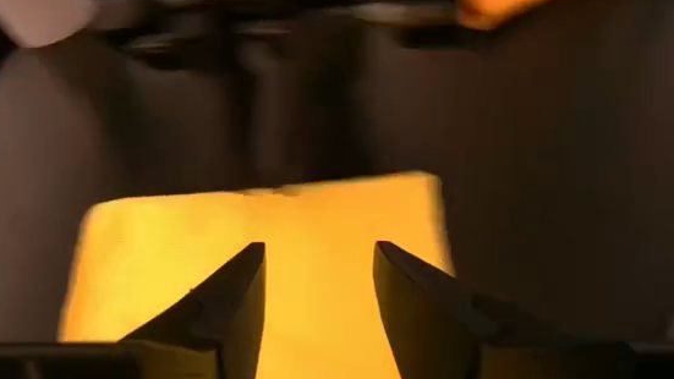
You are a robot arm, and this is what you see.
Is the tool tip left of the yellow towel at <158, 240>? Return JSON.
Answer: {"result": false}
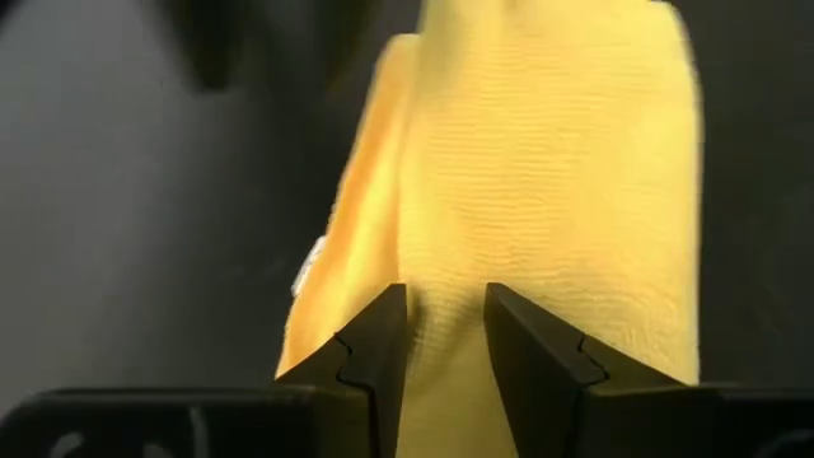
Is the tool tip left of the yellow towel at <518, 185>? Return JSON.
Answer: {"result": true}
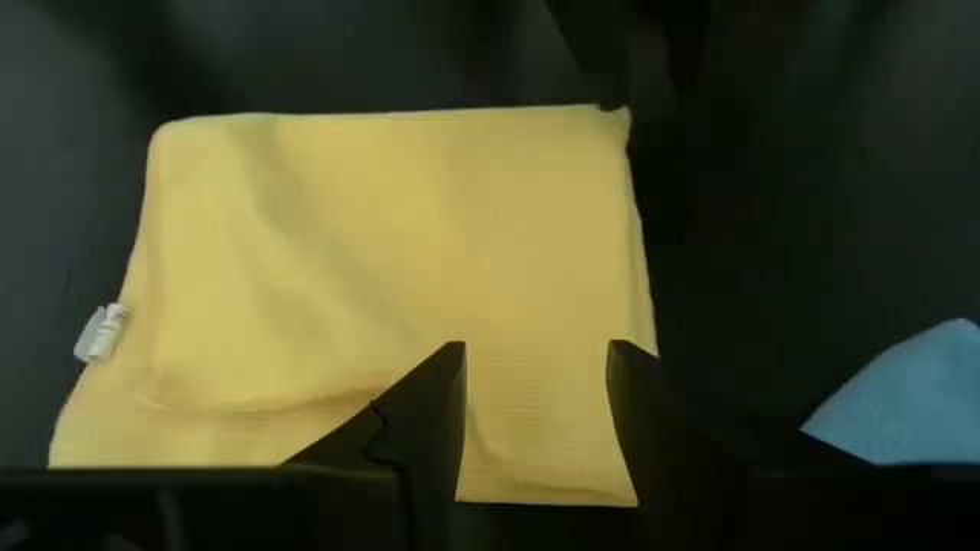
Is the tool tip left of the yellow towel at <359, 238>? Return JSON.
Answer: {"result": false}
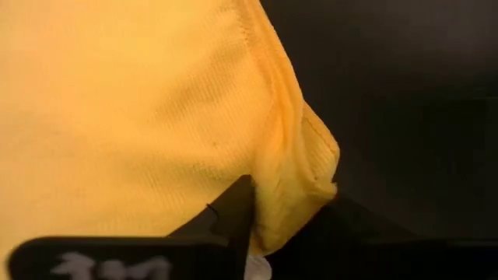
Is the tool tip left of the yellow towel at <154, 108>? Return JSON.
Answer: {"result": false}
